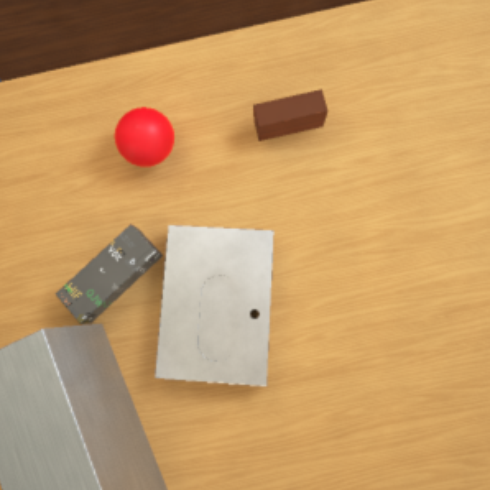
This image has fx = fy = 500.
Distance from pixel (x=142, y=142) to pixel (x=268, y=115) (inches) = 5.5 in
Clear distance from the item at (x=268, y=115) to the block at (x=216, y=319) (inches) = 4.3 in
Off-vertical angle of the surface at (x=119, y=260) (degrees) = 90°
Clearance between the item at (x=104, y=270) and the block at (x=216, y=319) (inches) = 0.4 in
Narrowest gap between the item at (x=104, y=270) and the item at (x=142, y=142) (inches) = 2.6 in
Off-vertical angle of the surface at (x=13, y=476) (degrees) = 90°
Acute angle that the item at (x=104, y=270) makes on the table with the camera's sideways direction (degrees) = 44°
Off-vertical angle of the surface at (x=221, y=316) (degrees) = 90°
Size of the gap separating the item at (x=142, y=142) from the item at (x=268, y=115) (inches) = 3.6 in
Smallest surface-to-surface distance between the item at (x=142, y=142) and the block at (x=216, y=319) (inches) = 2.8 in
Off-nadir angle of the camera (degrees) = 8°
